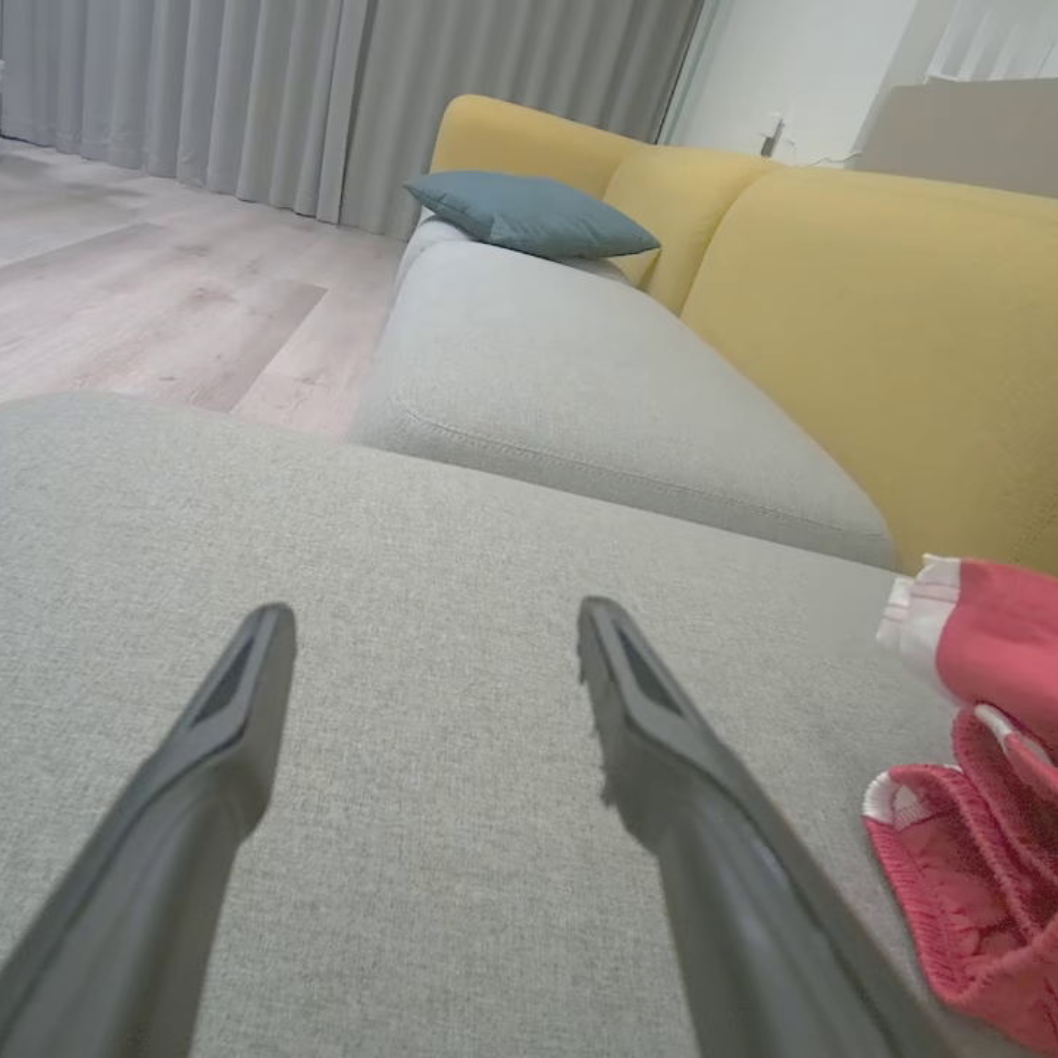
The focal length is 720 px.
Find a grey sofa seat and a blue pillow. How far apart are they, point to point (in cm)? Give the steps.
Grey sofa seat: at (610, 396), depth ≈ 74.5 cm
Blue pillow: at (531, 215), depth ≈ 161.8 cm
Gap in the image plane ≈ 61.5 cm
Depth gap = 161.8 - 74.5 = 87.3 cm
Total distance = sqrt(gap in the image plane^2 + depth gap^2) = sqrt(61.5^2 + 87.3^2) = 106.8 cm
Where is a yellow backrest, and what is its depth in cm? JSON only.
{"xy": [1035, 354], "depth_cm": 65.5}
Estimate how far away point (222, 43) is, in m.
3.15
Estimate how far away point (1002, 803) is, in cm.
22.2
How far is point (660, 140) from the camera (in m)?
3.26
